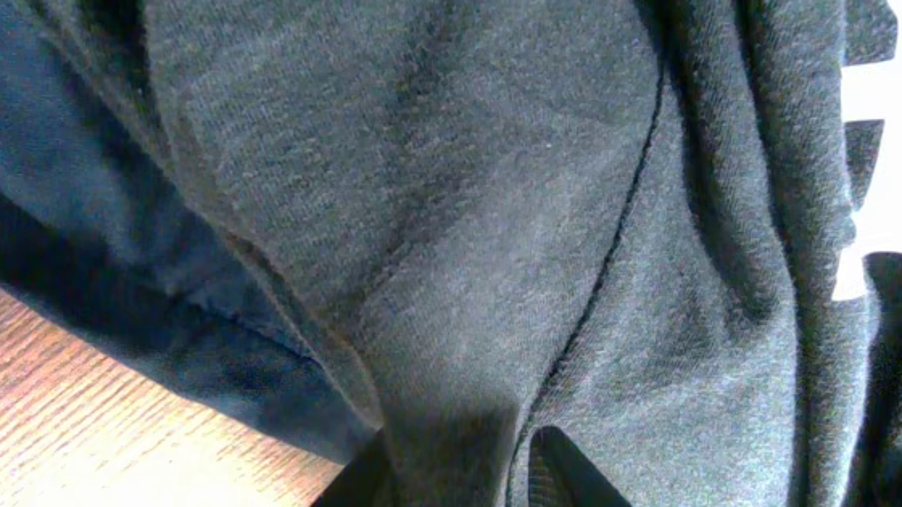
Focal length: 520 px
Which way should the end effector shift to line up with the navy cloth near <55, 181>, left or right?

left

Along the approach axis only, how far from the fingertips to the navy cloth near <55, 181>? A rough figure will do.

approx. 3 centimetres

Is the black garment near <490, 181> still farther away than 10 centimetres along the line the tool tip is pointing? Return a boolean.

false

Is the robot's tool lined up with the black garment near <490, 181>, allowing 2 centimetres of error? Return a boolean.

false

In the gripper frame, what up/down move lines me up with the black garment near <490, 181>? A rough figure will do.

4 centimetres up

